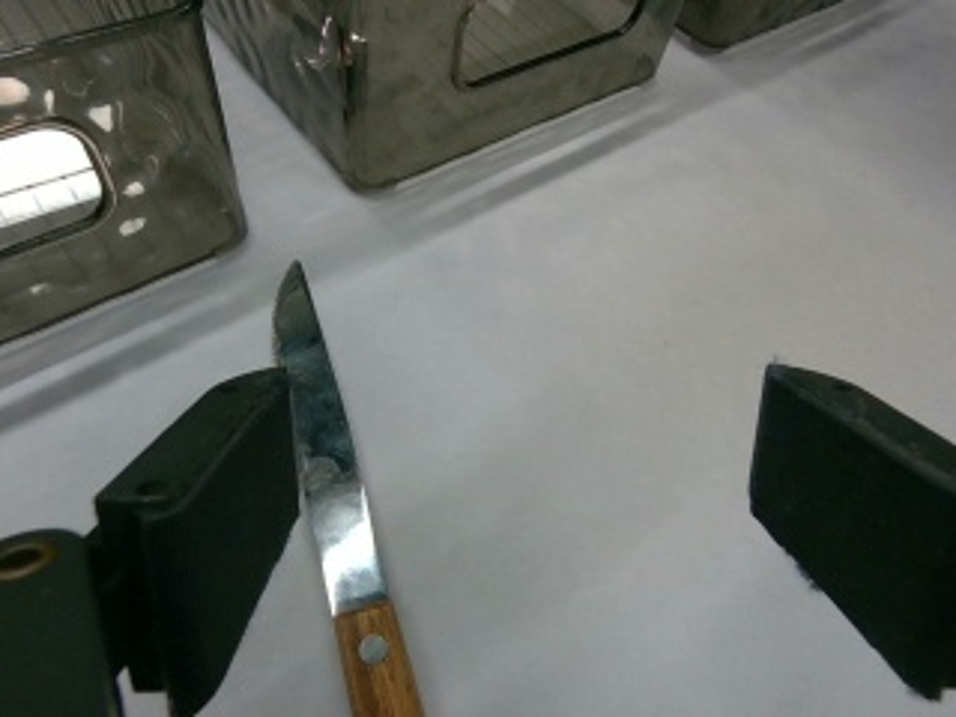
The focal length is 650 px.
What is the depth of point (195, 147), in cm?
16.7
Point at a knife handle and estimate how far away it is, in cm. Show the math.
Location: (374, 667)
Edges: (346, 673), (406, 657)
Span in pixels = sqrt((406 - 346)^2 + (673 - 657)^2) = 62 px
Actual span: about 1.3 cm
Depth = focal length * actual span / span in pixels = 650 * 1.3 / 62 = 13.6 cm
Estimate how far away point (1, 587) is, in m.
0.058
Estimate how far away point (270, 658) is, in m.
0.142
